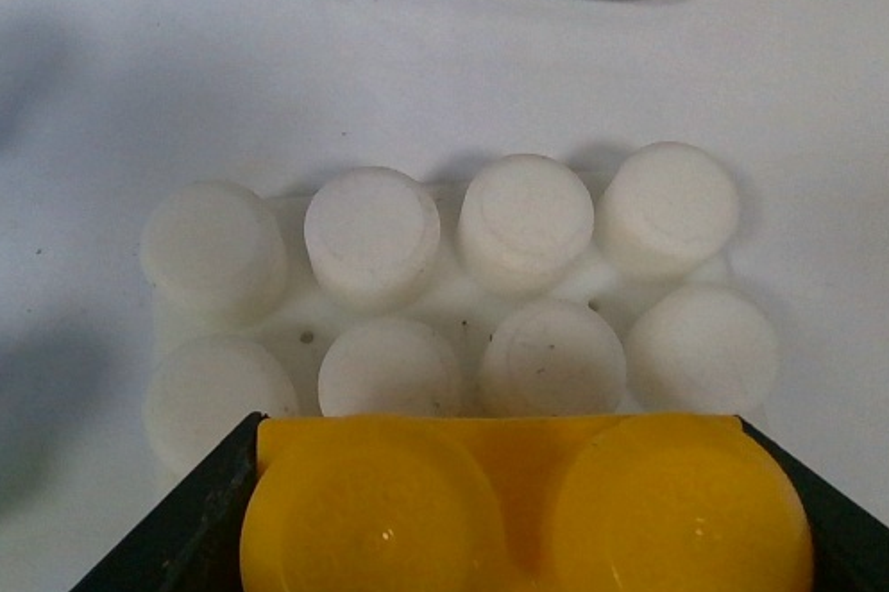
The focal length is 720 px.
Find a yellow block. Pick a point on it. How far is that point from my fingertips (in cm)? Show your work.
Where the fingertips would meet: pixel (496, 442), depth ≈ 10.2 cm
Yellow block: pixel (415, 551), depth ≈ 6.9 cm
Forward = object depth - fingertip depth = 6.9 - 10.2 = -3.3 cm
Right of the fingertips ≈ -1.1 cm
Down from the fingertips ≈ 0.5 cm
Total distance = √(forward² + right² + down²) = √((-3.3)² + (-1.1)² + 0.5²) = 3.5 cm
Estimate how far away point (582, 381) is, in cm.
12.9
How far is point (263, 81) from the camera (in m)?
0.174
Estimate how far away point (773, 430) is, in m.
0.157
